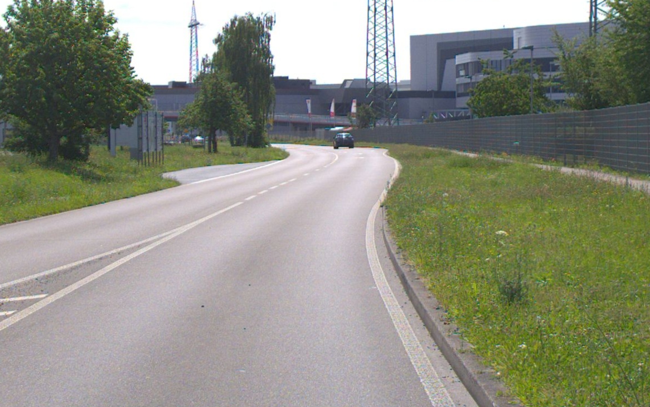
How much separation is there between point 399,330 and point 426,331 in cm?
21

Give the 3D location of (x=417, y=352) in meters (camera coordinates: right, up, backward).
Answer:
(0.64, -1.02, -13.28)

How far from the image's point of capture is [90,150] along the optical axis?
7459 cm

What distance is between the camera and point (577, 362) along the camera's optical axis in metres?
10.9

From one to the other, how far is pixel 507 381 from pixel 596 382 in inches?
34.1

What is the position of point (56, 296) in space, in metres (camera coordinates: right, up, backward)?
(-2.60, -0.89, -18.45)

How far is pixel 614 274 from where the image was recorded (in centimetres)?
1734

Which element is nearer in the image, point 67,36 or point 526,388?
point 526,388

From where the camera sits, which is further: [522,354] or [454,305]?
[454,305]

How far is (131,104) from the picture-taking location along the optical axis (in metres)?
66.1

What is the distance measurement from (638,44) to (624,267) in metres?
47.6

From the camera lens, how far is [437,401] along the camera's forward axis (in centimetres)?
1098

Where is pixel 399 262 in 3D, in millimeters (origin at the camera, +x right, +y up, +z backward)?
(865, -676, -22346)

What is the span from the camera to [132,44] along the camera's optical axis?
79596mm

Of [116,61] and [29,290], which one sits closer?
[29,290]

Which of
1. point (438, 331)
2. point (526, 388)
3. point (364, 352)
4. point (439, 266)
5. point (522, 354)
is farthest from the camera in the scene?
point (439, 266)

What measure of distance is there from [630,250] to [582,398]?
11.5 metres

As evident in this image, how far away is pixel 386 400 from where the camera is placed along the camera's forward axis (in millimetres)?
11032

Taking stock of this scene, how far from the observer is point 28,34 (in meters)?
67.7

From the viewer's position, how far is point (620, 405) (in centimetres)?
904

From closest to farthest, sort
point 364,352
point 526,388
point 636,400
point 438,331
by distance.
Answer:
point 636,400
point 526,388
point 364,352
point 438,331

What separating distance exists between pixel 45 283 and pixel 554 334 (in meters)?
8.96

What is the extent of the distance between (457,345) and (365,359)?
25.0 inches
